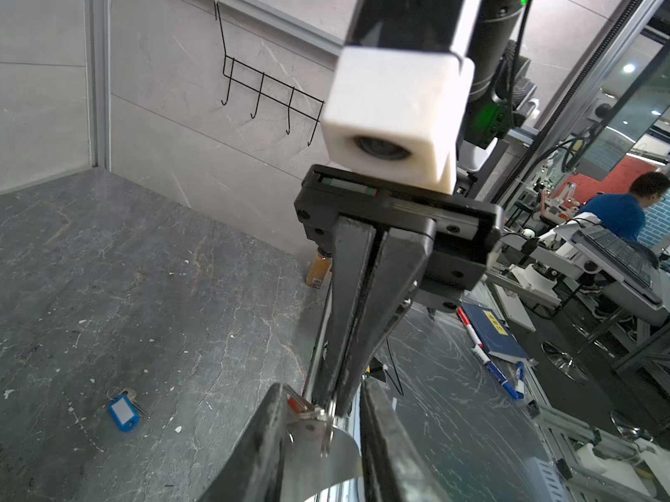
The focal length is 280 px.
**Can you tell how far the blue key at (123, 412) is from the camera?**
36.2 cm.

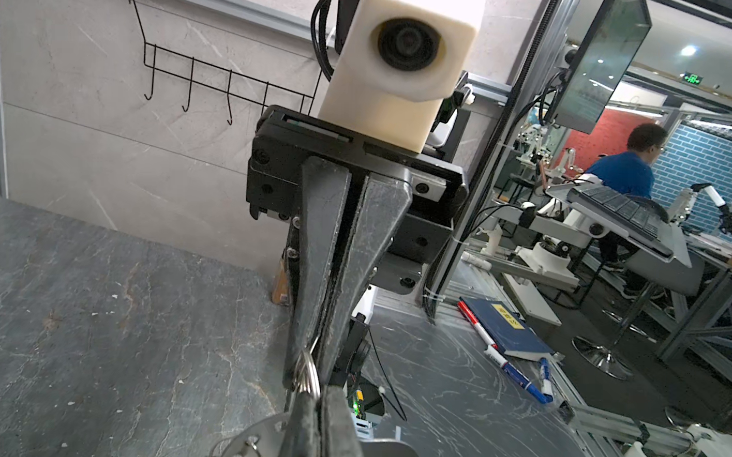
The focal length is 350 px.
**Can you tell how far pixel (389, 6) is from the camera?**
8.6 cm.

